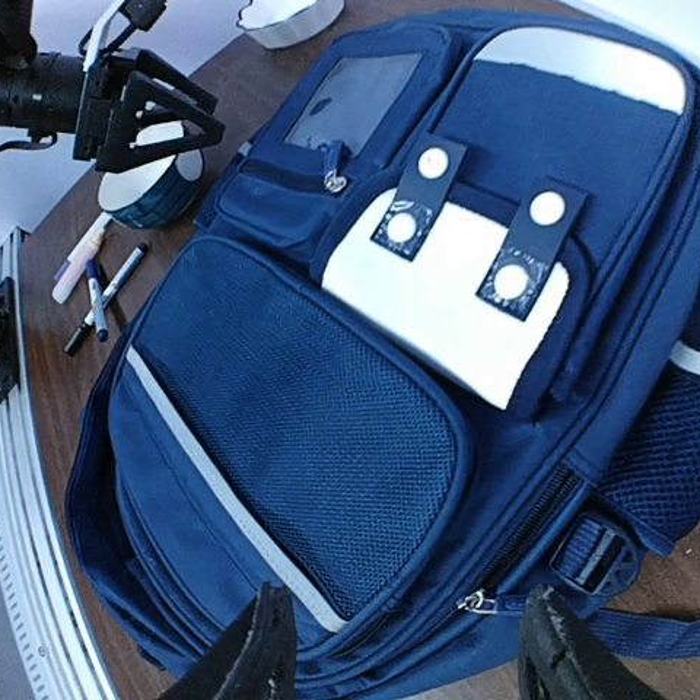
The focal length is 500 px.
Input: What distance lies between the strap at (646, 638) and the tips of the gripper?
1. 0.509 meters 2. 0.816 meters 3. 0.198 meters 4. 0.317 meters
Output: 3.
